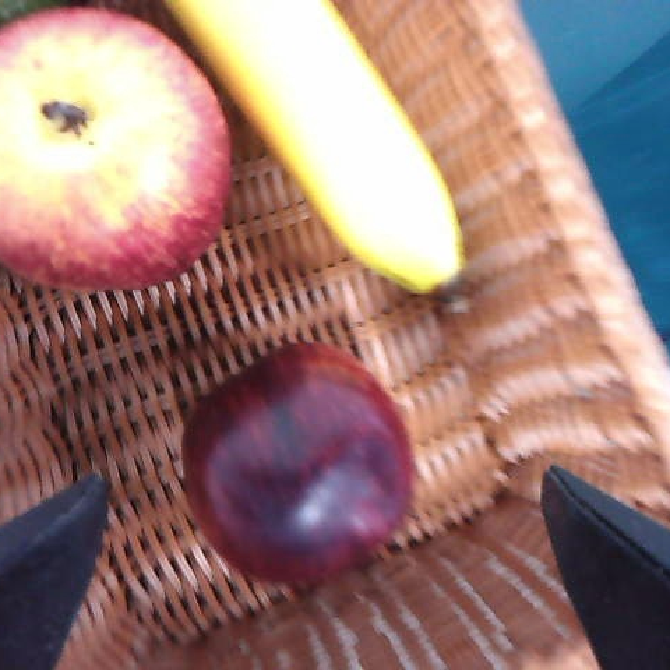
If the arm is centered on the banana and needs to be centered on the apple, does it move left or right in the camera view?
left
After mirroring the image horizontally, which of the two has the smaller x coordinate, the apple or the banana?
the banana
